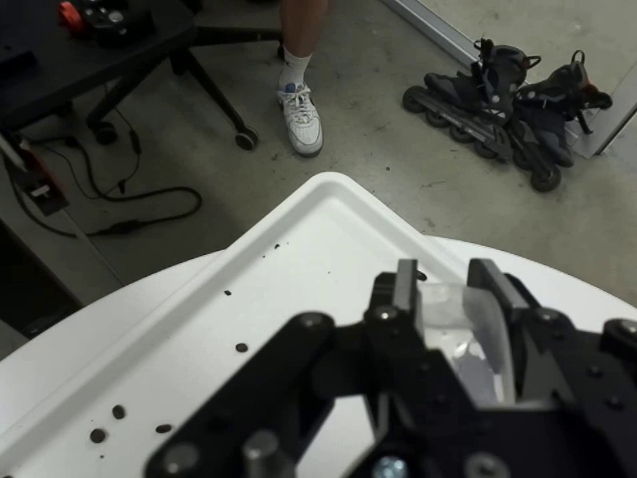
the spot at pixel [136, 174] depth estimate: 57in.
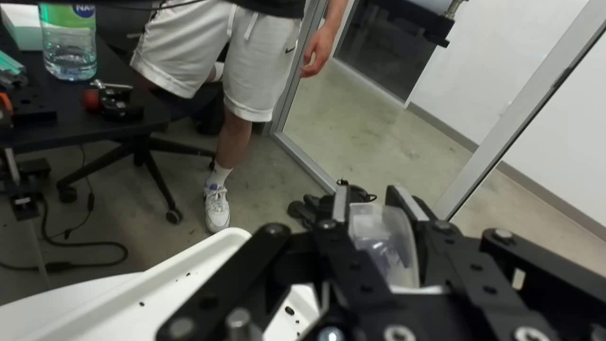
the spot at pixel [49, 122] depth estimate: 16in.
